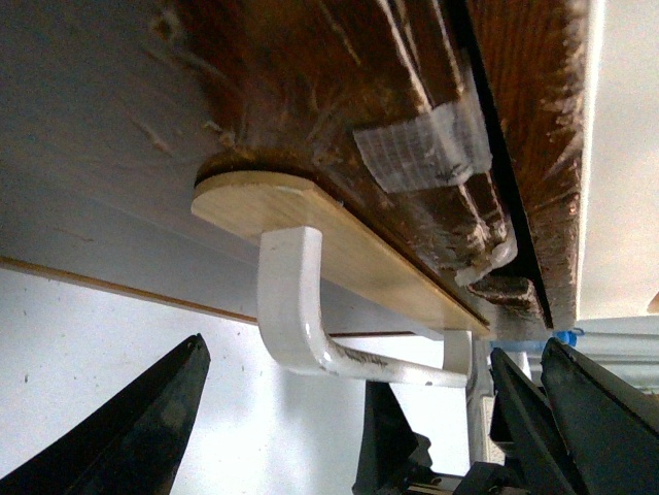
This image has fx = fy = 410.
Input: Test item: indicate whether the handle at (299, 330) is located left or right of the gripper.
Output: left
